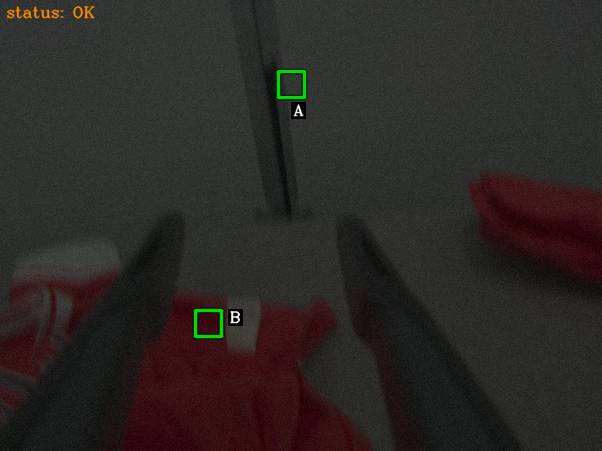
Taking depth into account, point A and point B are 18 inches apart.
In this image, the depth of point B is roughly 10 inches.
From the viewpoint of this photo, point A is 24 inches away.
